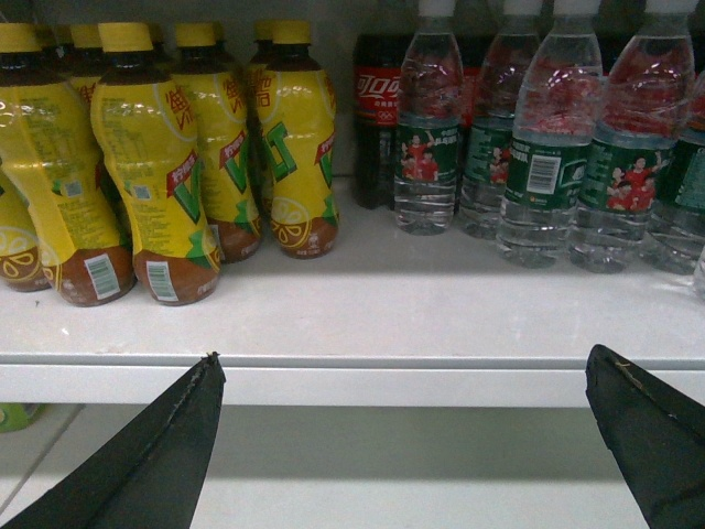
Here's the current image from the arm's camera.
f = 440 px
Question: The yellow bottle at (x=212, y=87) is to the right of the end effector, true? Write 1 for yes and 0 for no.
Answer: 0

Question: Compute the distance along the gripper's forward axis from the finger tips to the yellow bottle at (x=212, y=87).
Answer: The yellow bottle at (x=212, y=87): 297 millimetres.

